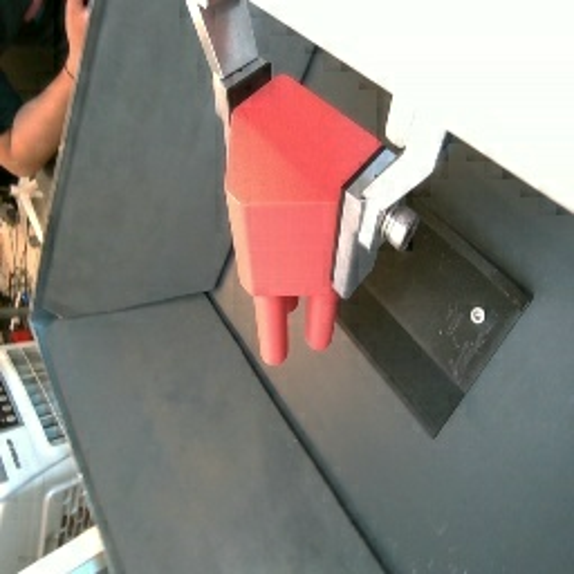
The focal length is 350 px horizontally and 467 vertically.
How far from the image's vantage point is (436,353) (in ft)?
0.975

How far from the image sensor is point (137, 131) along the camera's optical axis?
0.398 meters

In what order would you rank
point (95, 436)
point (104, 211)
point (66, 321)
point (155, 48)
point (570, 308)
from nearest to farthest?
point (570, 308) < point (155, 48) < point (95, 436) < point (104, 211) < point (66, 321)

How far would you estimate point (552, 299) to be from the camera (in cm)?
25.4

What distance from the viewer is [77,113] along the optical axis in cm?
39.7

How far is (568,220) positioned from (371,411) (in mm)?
196

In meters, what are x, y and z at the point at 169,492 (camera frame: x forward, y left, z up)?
(0.372, 0.119, -0.165)

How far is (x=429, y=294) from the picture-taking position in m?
0.300

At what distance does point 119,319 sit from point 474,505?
43.4 cm

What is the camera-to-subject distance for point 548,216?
255 millimetres

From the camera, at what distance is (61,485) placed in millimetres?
810

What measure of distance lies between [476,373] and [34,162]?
0.794 metres

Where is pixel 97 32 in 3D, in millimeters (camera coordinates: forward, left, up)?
(366, 193, 202)

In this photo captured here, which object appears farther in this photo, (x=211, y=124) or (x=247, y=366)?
(x=247, y=366)

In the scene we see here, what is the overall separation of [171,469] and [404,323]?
271mm

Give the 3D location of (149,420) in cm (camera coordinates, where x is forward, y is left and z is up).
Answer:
(40.8, 15.4, -11.7)

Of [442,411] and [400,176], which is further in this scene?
[442,411]

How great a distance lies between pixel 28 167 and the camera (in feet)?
2.249

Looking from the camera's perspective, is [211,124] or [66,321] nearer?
[211,124]

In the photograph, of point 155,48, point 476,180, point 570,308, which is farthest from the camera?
point 155,48

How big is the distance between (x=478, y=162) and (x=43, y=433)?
3.269 ft

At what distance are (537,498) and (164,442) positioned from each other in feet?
1.152

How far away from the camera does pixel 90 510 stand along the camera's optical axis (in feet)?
1.246
